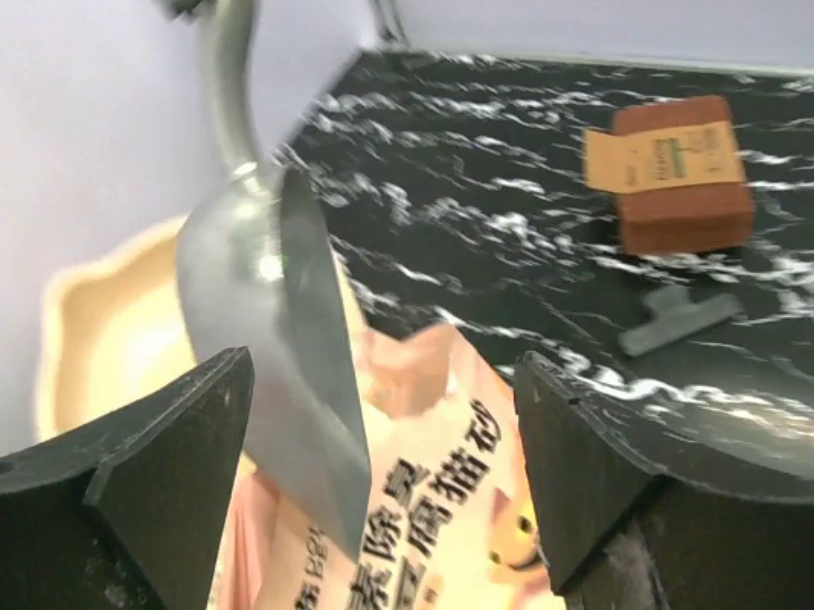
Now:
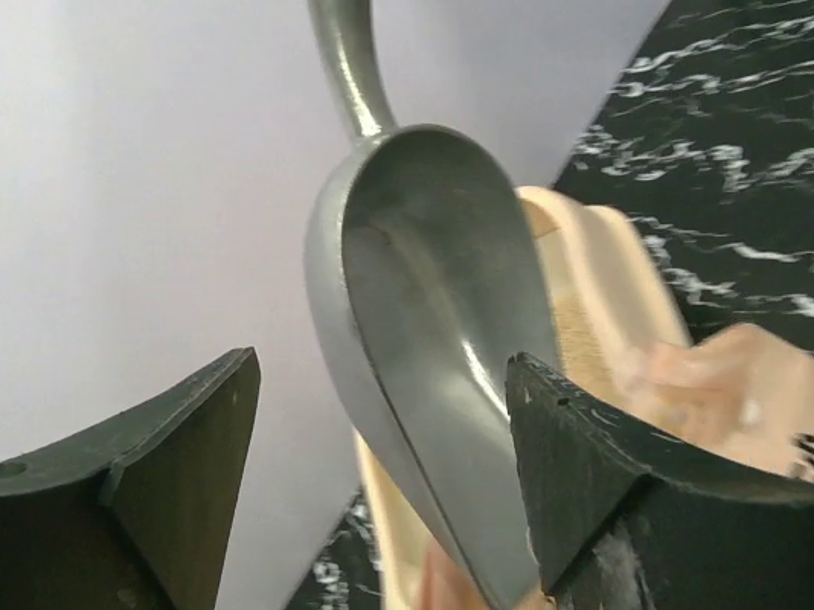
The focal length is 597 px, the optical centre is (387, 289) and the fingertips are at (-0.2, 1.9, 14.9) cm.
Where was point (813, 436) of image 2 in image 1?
[478, 401]
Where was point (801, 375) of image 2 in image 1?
[472, 362]
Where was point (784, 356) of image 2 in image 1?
[464, 347]
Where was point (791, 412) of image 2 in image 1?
[470, 385]
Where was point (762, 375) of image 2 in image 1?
[454, 360]
